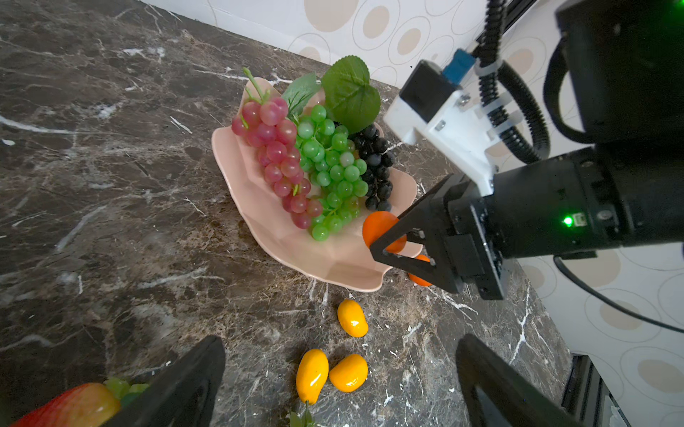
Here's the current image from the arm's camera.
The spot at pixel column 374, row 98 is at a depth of eleven inches.
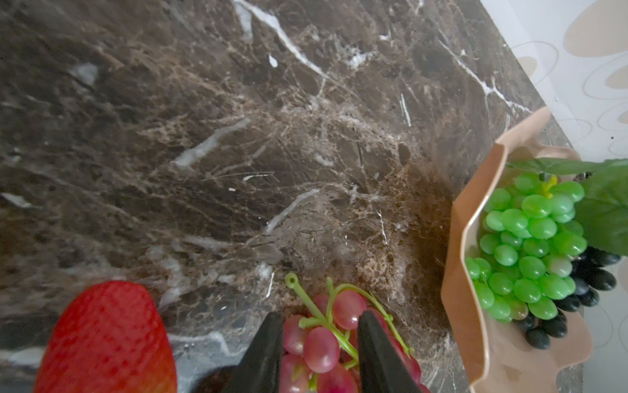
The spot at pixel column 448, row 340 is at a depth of nine inches.
